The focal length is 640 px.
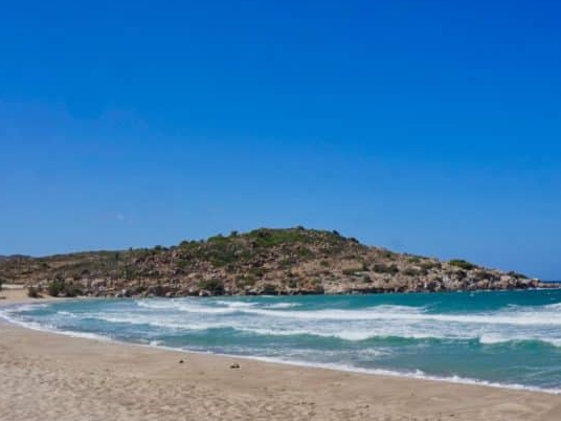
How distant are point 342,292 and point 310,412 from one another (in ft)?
177

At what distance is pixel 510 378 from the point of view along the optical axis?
13867 mm

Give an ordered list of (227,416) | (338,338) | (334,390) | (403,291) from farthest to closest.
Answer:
(403,291)
(338,338)
(334,390)
(227,416)

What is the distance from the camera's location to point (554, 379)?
13.7 meters

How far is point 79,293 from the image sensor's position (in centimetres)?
6430

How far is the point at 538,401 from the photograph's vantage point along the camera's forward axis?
1114 cm

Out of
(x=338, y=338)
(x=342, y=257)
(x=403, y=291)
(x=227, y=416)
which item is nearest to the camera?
(x=227, y=416)

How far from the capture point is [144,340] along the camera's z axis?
2219 cm

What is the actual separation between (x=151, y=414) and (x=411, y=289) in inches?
2313

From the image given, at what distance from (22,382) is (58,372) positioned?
1.80 metres

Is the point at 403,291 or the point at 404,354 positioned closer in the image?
the point at 404,354

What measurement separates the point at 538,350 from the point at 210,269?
193 feet

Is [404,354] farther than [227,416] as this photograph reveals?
Yes

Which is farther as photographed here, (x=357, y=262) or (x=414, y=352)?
(x=357, y=262)

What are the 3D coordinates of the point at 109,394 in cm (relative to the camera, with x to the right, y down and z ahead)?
(-308, 332, 1125)

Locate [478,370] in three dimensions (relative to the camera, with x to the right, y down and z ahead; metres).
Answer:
(4.62, 3.75, 15.16)

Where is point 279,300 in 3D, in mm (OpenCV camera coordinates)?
(-86, 7608, 54010)

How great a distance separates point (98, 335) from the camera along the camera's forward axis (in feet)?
79.3

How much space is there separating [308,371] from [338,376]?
3.35ft

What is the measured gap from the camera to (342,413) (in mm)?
10009

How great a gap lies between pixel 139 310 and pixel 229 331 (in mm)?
16992

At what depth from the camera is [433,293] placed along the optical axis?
207 feet

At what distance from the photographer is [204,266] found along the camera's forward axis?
7661cm
